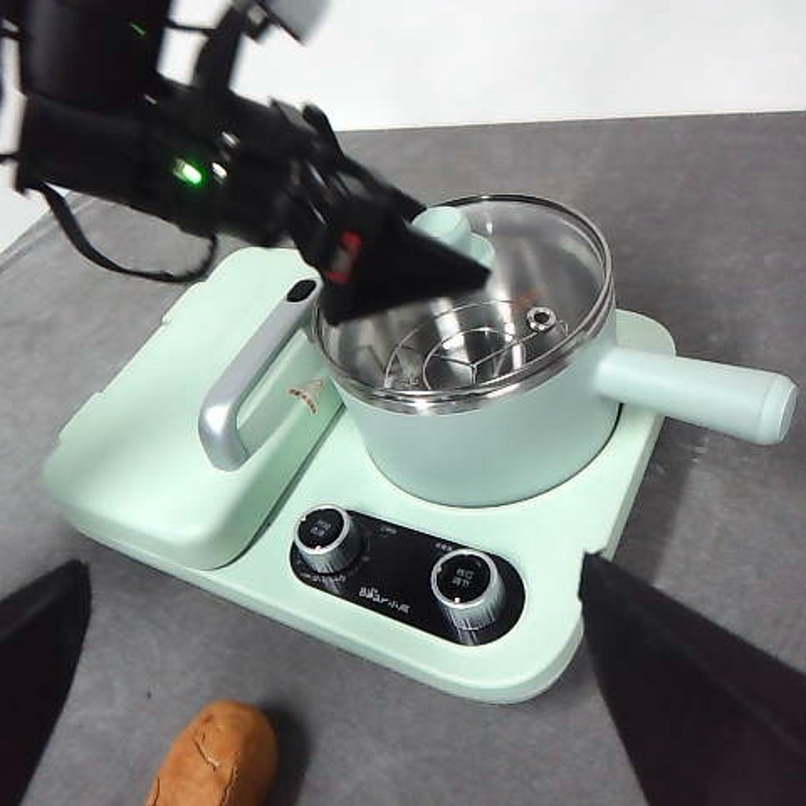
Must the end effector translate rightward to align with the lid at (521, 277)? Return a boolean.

true

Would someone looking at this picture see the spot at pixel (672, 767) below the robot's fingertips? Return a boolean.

true

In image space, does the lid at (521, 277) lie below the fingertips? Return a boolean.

false

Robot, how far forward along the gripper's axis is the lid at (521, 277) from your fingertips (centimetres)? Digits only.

29.5

